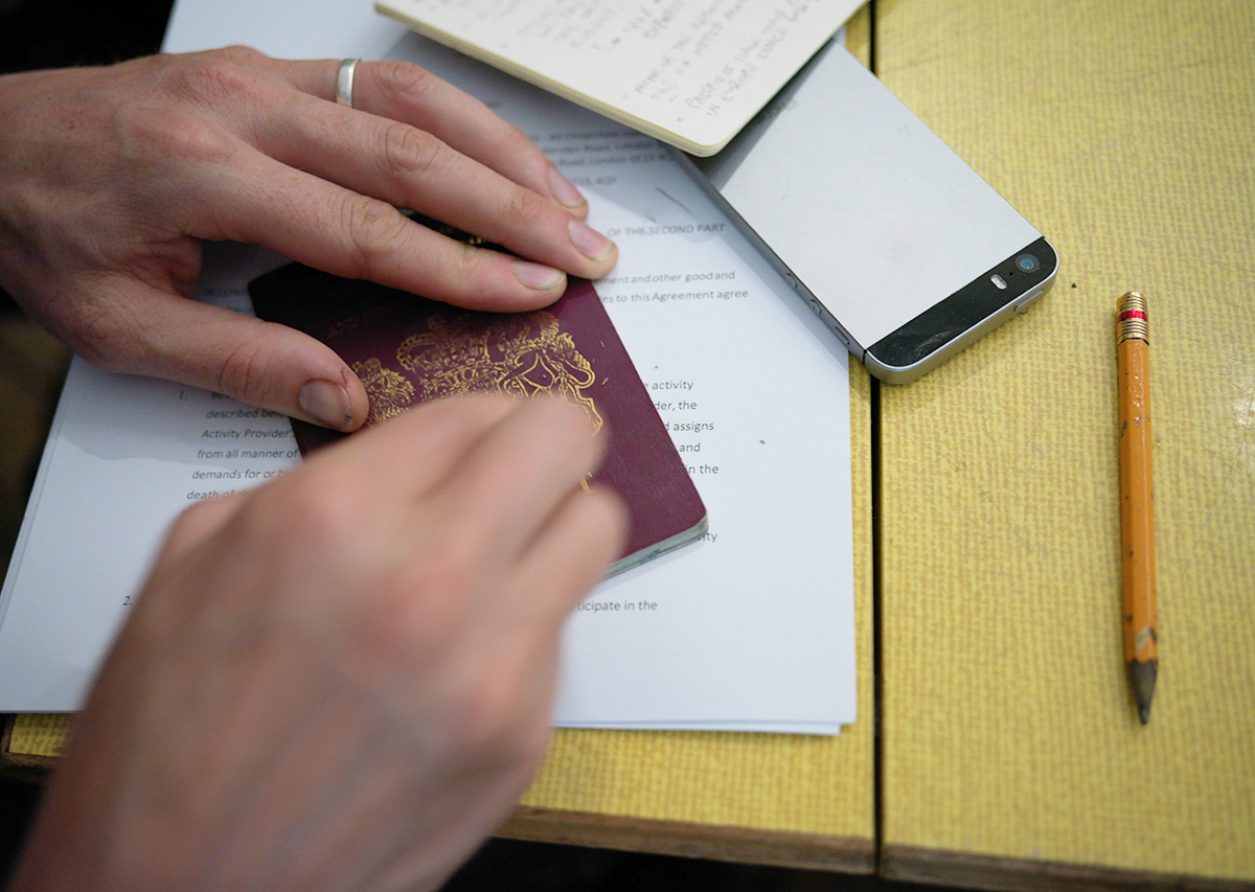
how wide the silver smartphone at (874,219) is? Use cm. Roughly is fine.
6 centimetres
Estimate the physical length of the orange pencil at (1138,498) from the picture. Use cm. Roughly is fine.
11 centimetres
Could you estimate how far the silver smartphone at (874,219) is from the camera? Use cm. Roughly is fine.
25 centimetres
